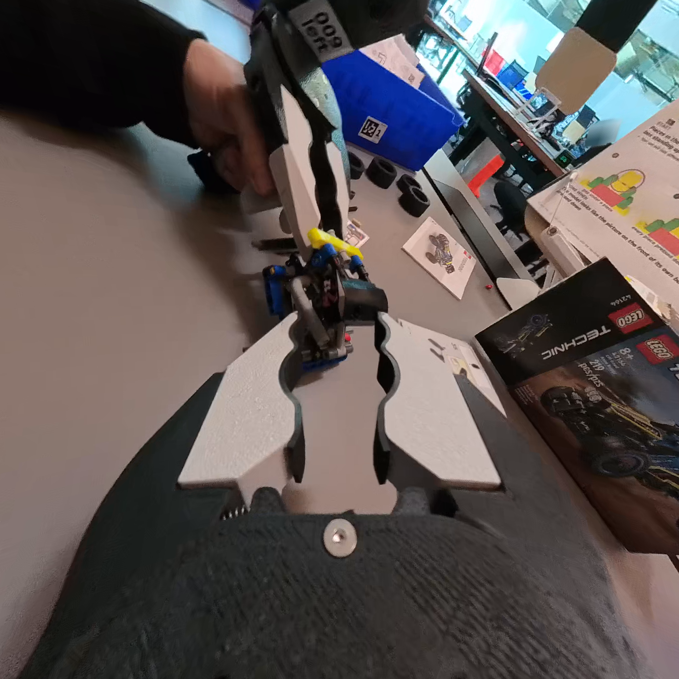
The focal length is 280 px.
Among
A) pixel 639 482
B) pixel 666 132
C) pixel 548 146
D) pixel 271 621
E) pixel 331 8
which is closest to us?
pixel 271 621

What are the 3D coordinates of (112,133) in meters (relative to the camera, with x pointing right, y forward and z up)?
(-0.184, 0.232, 0.168)

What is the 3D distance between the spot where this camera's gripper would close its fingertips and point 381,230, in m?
0.256

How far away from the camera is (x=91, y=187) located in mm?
199

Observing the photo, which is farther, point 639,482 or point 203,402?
point 639,482

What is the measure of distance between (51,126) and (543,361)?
0.464m

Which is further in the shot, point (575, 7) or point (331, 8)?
point (575, 7)

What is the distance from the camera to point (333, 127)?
212 millimetres

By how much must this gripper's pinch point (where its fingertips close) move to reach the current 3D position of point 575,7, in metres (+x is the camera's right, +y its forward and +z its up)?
(3.173, 3.682, 4.458)

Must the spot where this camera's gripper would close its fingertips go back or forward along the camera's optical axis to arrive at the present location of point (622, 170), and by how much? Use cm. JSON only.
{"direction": "forward", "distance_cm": 19.6}

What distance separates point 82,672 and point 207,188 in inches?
11.48

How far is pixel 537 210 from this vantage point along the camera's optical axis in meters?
0.383

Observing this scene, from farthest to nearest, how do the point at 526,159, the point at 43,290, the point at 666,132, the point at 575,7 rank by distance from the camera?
the point at 575,7
the point at 526,159
the point at 666,132
the point at 43,290

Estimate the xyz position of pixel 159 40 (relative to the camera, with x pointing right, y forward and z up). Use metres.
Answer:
(-0.115, 0.181, 0.190)

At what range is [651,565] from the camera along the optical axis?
296 mm

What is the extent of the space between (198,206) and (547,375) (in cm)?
36.7

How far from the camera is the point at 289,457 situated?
0.234ft

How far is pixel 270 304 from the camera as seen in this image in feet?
0.631

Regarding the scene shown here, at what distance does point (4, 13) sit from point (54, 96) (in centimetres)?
3.8

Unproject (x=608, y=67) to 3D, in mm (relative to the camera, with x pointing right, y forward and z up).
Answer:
(1214, 1286, 1227)

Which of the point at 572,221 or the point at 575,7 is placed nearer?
the point at 572,221

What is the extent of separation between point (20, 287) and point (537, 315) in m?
0.394

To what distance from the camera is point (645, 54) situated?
13.413 ft

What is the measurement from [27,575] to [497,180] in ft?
14.634

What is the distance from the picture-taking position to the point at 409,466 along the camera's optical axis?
2.64 inches

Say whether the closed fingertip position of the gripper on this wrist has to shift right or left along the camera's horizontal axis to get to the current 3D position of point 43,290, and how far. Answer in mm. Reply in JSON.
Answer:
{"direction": "left", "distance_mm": 161}

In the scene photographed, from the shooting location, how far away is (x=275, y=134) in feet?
0.528
